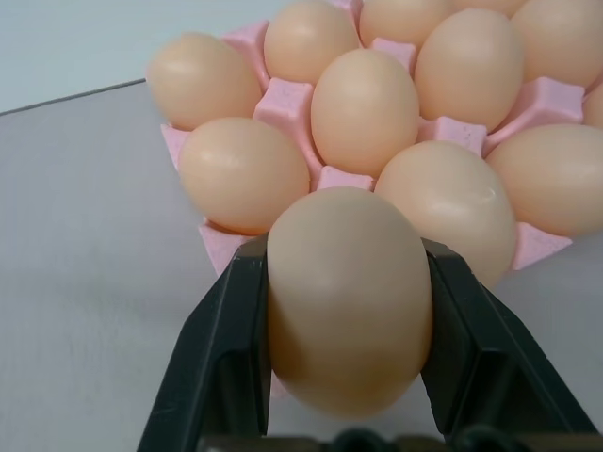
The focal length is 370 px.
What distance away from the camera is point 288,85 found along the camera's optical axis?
139mm

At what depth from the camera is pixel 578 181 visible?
0.110m

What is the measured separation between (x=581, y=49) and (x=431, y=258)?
118 mm

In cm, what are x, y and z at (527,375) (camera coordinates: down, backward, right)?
(2.4, -6.1, 3.7)

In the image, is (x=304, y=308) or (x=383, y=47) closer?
(x=304, y=308)

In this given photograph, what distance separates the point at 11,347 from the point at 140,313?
46 mm

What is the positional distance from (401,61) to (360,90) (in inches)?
1.38

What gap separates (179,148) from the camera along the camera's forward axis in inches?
5.06

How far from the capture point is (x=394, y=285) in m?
0.070

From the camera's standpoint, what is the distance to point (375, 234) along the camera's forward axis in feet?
0.245

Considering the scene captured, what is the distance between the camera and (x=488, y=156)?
13.2 centimetres

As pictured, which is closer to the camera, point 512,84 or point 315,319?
point 315,319

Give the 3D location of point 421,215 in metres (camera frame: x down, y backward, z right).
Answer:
(-0.003, -0.095, 0.031)

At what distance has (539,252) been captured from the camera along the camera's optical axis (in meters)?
0.113

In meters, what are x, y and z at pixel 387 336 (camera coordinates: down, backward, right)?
(0.020, -0.069, 0.016)

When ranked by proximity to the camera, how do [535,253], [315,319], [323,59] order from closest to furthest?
[315,319] < [535,253] < [323,59]

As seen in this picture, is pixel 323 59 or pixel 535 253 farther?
pixel 323 59

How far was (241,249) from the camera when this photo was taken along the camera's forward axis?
0.287ft

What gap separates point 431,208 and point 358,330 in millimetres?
42

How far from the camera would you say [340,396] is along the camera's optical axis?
0.072 metres

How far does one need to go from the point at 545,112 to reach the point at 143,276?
0.532 feet

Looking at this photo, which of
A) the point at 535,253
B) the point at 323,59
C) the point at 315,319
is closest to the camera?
the point at 315,319
